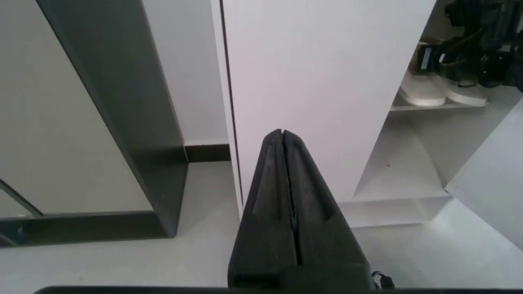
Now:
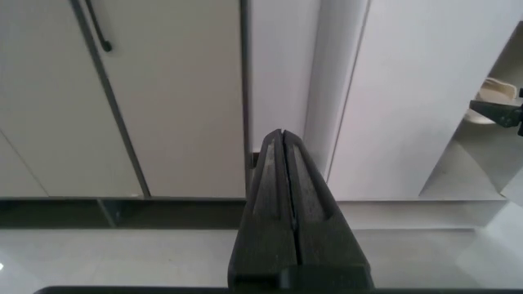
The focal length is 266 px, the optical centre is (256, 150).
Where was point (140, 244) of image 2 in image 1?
[47, 262]
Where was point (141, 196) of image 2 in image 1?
[30, 215]
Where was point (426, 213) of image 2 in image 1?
[371, 209]
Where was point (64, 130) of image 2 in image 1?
out of view
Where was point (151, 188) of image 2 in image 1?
[39, 207]
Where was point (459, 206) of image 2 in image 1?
[408, 198]
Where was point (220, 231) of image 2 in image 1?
[137, 242]
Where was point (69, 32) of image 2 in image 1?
out of view
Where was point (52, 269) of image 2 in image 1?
out of view
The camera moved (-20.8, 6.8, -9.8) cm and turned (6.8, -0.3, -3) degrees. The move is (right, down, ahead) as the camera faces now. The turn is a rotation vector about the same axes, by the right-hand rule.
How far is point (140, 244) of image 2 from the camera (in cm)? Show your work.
In image 1: (47, 262)
Lens distortion: small
Corrected for the turn = (47, 262) rotated by (-6.8, 0.3, 3) degrees = (31, 289)
Disparity in x = 31 - 140 = -109 px
Pixels from centre = 31 - 256 = -225 px
Depth = (focal length * move right - pixels from centre * move ahead) / disparity = (266 * (-20.8) - (-225) * (-9.8)) / (-109) = (-5532.8 - 2205) / (-109) = -7737.8 / (-109) = 71.0 cm
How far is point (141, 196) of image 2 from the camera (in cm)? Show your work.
In image 1: (30, 215)
Lens distortion: small
Corrected for the turn = (30, 215) rotated by (-6.8, 0.3, 3) degrees = (21, 237)
Disparity in x = 21 - 141 = -120 px
Pixels from centre = 21 - 256 = -235 px
Depth = (focal length * move right - pixels from centre * move ahead) / disparity = (266 * (-20.8) - (-235) * (-9.8)) / (-120) = (-5532.8 - 2303) / (-120) = -7835.8 / (-120) = 65.3 cm
